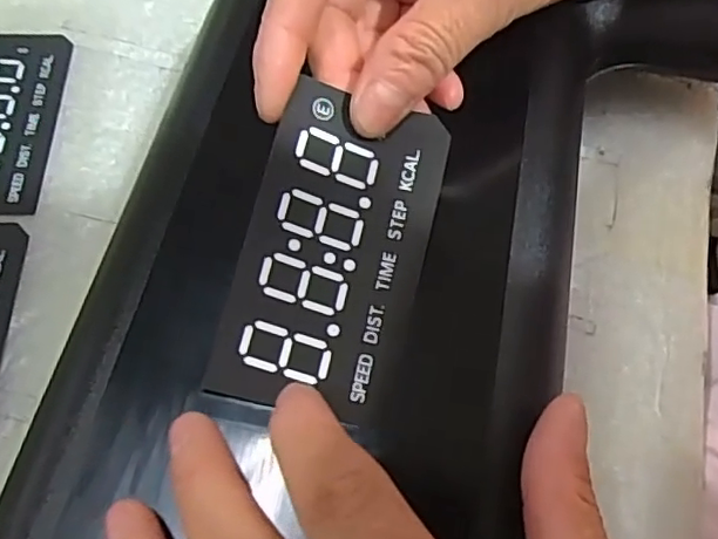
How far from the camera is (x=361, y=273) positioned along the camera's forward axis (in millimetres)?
190

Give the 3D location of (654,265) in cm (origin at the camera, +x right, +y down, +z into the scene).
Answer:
(11.0, -0.2, 25.4)

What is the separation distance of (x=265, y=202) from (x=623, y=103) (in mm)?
177

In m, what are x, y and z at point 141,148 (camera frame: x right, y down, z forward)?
(-0.088, -0.049, 0.277)

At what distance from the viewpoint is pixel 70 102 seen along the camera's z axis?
0.930 ft

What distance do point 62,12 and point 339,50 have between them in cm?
17.1

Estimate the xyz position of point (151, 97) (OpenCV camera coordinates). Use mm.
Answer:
(-87, -72, 287)

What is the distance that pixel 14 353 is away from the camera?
234mm

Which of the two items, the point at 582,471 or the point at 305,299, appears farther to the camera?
the point at 305,299

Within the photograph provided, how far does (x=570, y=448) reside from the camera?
161 mm

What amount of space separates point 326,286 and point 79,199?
128mm

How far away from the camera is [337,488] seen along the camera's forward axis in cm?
12.6

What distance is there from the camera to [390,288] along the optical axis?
0.189 metres

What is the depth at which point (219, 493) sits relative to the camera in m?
0.144

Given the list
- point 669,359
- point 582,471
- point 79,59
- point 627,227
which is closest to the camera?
point 582,471

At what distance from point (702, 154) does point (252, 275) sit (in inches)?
7.88

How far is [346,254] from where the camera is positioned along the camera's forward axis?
0.625ft

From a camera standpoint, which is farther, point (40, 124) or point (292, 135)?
point (40, 124)

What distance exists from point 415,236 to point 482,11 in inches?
2.47

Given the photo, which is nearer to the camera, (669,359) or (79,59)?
(669,359)

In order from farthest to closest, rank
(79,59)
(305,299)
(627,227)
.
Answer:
(79,59), (627,227), (305,299)

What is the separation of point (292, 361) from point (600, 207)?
14.8 cm

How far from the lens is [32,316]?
0.240 m
